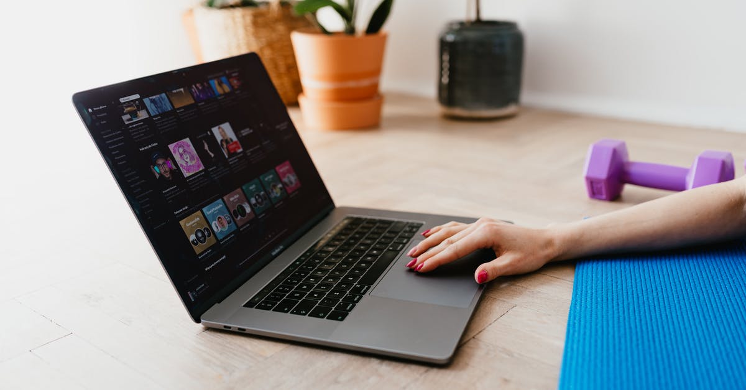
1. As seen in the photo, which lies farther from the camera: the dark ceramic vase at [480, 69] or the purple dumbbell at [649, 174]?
The dark ceramic vase.
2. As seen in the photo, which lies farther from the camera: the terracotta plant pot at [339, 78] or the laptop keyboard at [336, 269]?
The terracotta plant pot.
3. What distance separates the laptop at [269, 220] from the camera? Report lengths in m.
Approx. 0.986 m.
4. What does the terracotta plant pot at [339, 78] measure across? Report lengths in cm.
Approx. 15.7 cm.
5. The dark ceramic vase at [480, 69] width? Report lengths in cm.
Approx. 13.3 cm.
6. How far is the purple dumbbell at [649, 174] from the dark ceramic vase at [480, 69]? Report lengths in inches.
Approx. 20.7 in.
